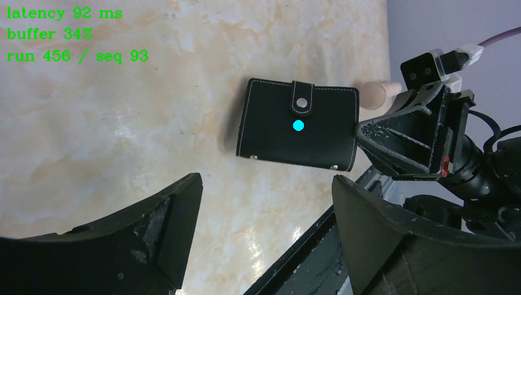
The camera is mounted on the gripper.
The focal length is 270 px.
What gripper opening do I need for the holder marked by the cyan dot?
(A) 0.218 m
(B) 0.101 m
B
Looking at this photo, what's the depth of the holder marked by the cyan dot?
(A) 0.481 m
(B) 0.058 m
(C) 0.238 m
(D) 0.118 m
C
